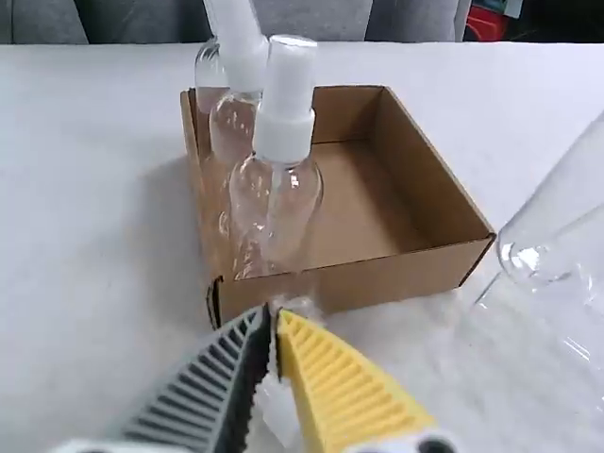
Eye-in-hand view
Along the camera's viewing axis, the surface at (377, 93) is 32.4 centimetres out.
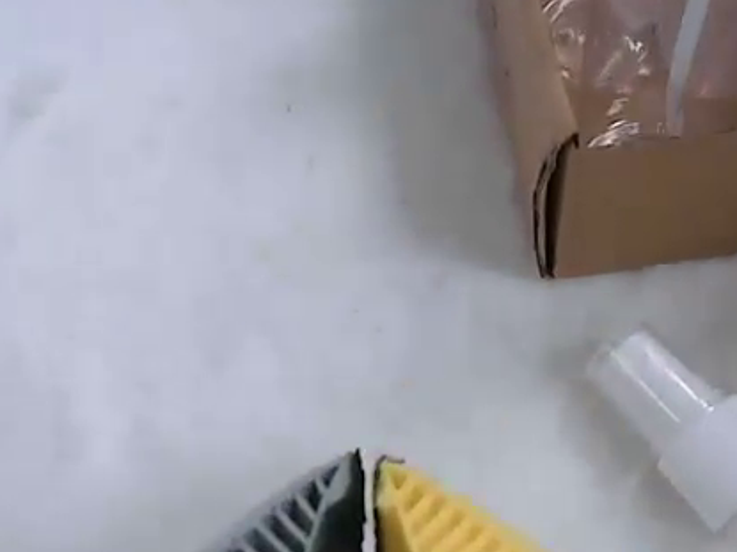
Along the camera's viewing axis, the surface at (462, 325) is 19.0 centimetres out.
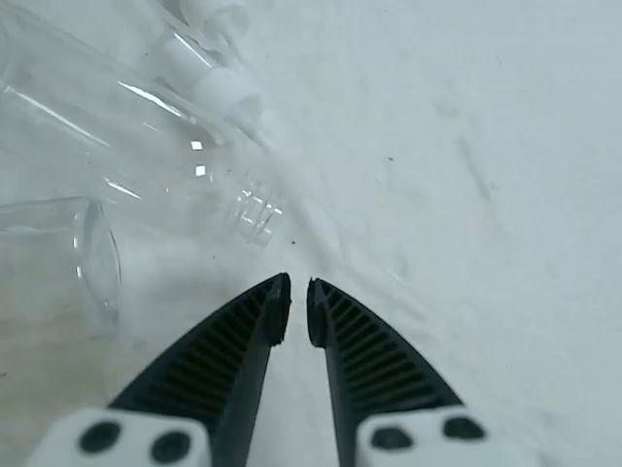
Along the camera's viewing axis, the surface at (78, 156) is 16.2 centimetres out.
